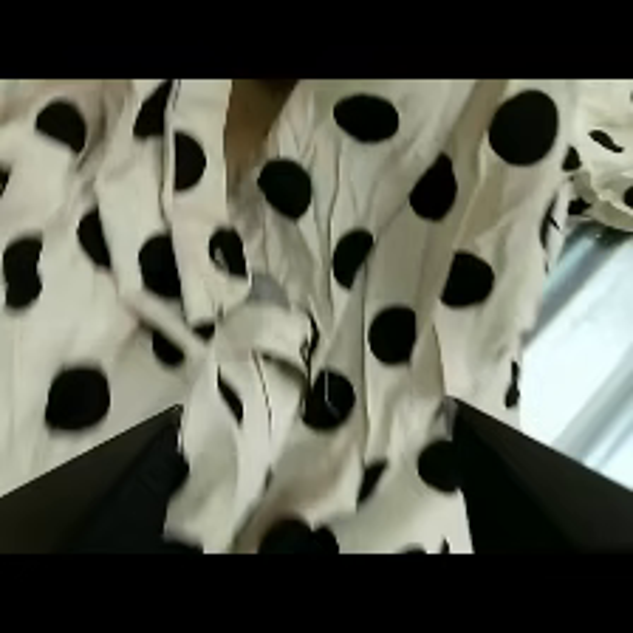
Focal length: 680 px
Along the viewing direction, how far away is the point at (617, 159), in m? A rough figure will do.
0.43 metres

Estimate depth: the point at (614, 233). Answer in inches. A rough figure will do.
17 inches

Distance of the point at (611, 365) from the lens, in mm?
444 millimetres

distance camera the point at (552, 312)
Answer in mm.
420 millimetres

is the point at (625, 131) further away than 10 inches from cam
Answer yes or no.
yes

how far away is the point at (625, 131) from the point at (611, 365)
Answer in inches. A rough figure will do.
6 inches

